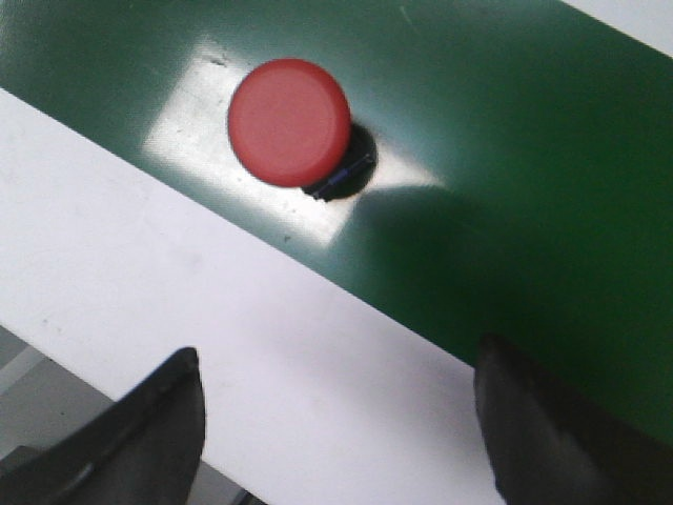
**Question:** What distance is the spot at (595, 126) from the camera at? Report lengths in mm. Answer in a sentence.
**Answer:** From the lens, the spot at (595, 126) is about 208 mm away.

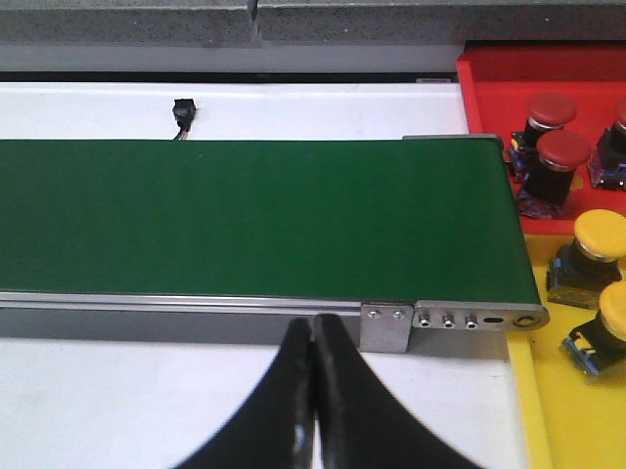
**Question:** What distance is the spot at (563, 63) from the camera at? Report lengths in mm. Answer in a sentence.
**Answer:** From the lens, the spot at (563, 63) is about 503 mm away.

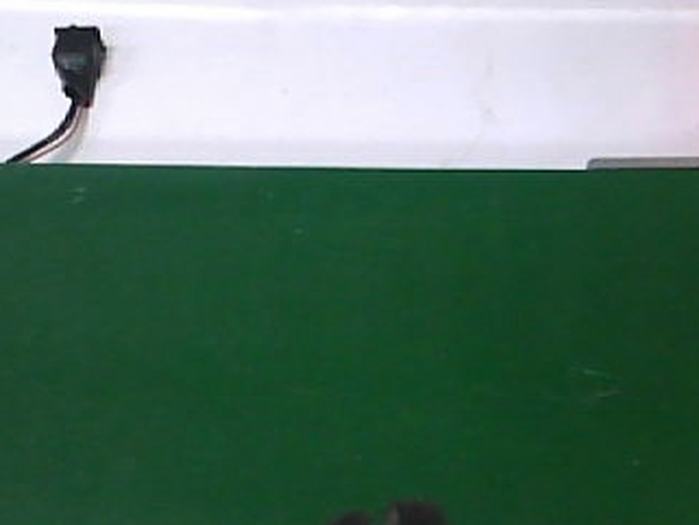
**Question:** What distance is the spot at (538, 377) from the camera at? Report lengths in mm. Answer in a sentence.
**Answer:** From the lens, the spot at (538, 377) is about 324 mm away.

